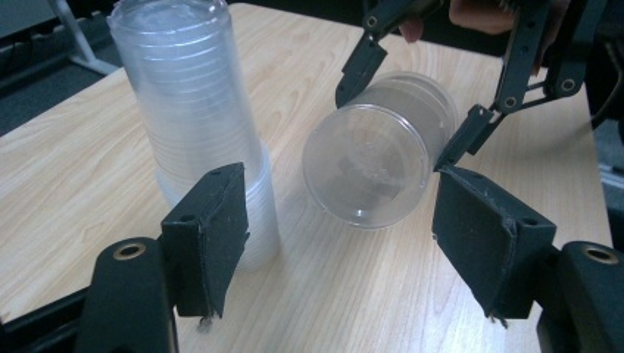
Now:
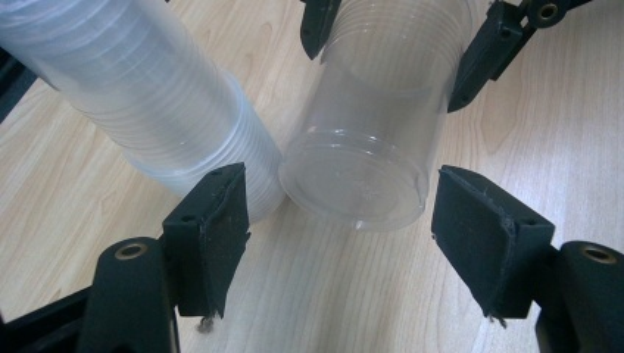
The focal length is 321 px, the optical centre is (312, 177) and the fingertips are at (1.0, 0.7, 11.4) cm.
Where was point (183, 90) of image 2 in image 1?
[230, 129]
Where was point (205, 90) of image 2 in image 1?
[245, 135]
